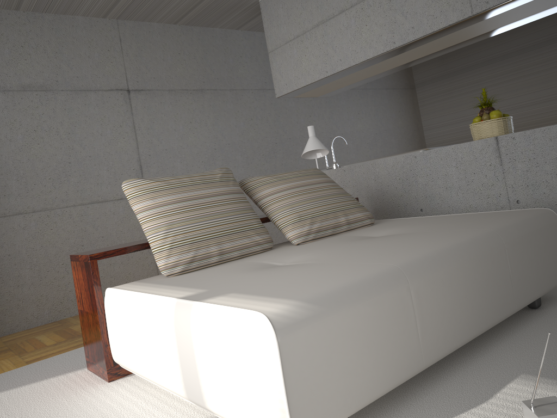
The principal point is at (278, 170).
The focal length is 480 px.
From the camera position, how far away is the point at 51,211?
15.8 feet

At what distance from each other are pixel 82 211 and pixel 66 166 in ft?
1.63

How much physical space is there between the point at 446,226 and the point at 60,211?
12.5 ft

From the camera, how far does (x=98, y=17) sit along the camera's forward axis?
5.39 metres

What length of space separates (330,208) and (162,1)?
130 inches

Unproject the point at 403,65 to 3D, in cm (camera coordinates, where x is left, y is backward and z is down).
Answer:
(-131, -506, -110)

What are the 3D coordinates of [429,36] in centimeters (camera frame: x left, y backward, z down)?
(-129, -408, -114)

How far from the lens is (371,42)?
4.49 meters

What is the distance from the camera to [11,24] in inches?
190

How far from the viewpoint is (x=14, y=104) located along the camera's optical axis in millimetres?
4756

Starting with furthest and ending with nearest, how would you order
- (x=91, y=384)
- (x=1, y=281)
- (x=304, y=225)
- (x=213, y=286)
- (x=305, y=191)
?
(x=1, y=281) > (x=305, y=191) > (x=304, y=225) > (x=91, y=384) > (x=213, y=286)

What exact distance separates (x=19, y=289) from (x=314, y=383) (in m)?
4.00

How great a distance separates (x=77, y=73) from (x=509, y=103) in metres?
6.31

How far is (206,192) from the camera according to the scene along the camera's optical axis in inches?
119

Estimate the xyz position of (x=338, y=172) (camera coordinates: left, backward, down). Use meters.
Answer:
(-0.62, -5.01, 0.02)

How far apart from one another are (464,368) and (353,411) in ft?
2.30

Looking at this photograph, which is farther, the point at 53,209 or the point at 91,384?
the point at 53,209

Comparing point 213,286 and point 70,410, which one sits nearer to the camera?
point 213,286

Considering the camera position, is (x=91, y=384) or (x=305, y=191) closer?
(x=91, y=384)

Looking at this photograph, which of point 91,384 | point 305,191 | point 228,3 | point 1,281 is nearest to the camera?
point 91,384

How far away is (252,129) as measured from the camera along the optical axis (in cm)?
650

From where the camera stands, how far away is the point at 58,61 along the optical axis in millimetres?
5069

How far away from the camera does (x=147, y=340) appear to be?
7.28ft
